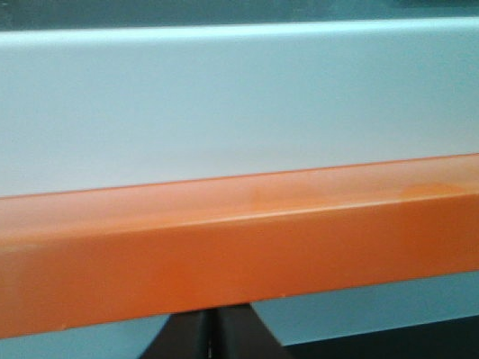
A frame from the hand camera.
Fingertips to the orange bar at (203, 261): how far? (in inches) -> 1.2
